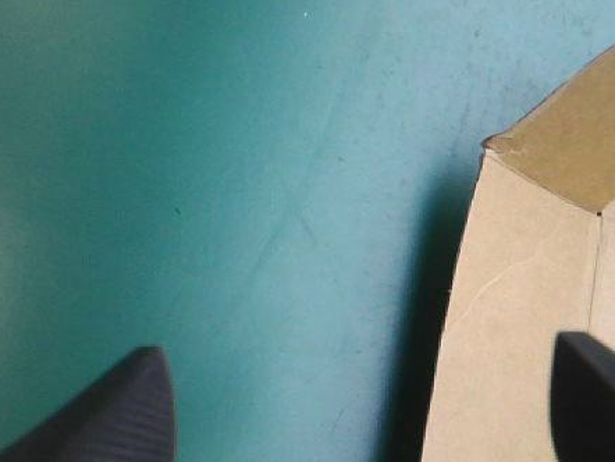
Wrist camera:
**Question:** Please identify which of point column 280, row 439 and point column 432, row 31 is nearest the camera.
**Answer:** Point column 280, row 439 sits closer.

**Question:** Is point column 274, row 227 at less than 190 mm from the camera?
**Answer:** no

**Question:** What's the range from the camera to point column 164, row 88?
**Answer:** 343 mm, roughly.

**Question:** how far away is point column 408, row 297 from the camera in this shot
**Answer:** Around 347 mm.

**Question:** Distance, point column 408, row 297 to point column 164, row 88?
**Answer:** My estimate is 160 mm.

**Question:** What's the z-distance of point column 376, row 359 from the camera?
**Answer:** Somewhere near 337 mm.

